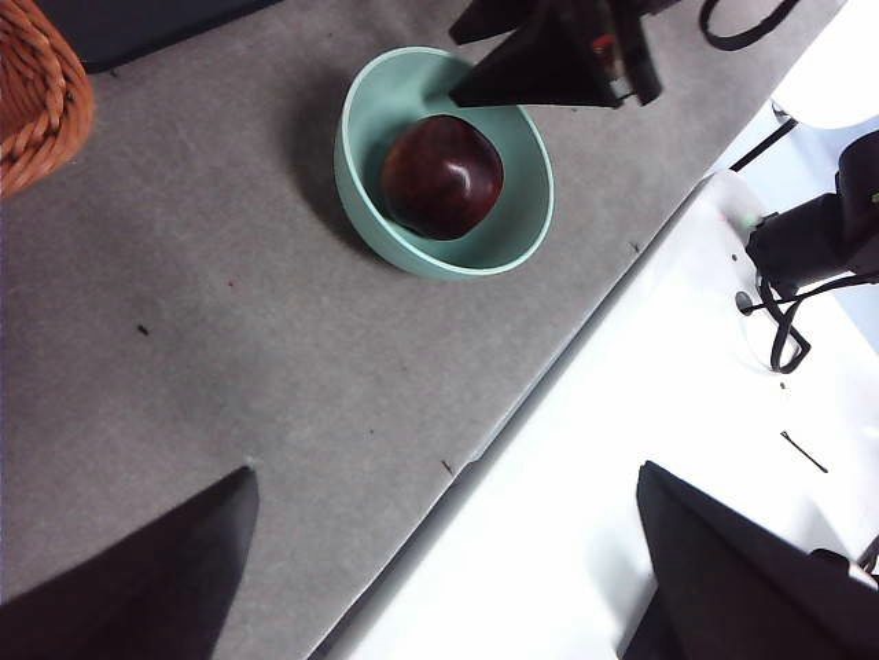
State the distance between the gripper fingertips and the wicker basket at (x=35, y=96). I'd put it at 20.6 centimetres.
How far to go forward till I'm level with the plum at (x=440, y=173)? 20.4 centimetres from the fingertips.
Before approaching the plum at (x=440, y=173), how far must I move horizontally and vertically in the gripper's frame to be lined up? In the end effector's frame, pointing the fingers straight at the plum at (x=440, y=173) calls for a shift of 0.6 centimetres to the left and 3.6 centimetres up.
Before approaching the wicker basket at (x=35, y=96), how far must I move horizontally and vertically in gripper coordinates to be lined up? It's 14.6 centimetres to the left and 7.1 centimetres up.
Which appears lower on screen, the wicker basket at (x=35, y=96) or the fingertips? The fingertips are lower in the image.
